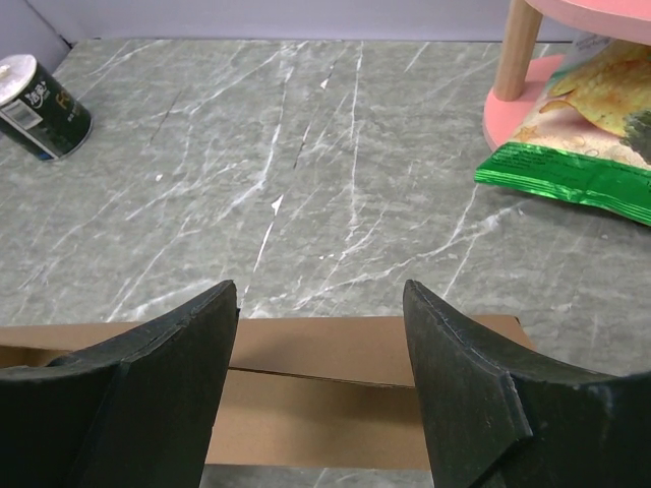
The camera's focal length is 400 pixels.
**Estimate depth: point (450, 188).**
0.429 m

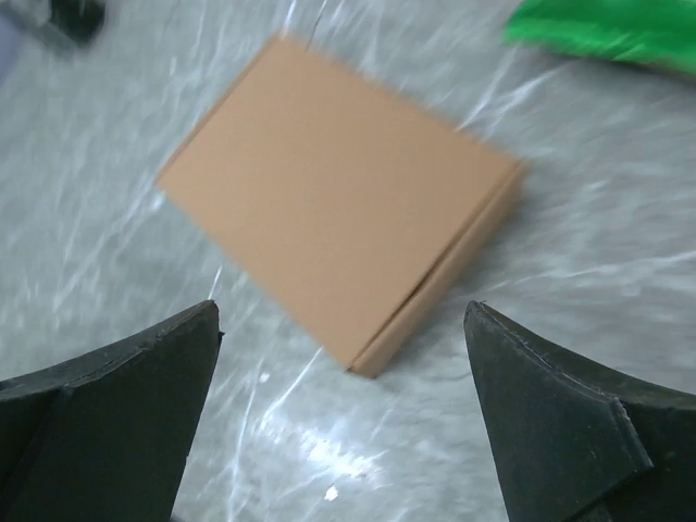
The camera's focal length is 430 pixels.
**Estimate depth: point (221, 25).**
0.514 m

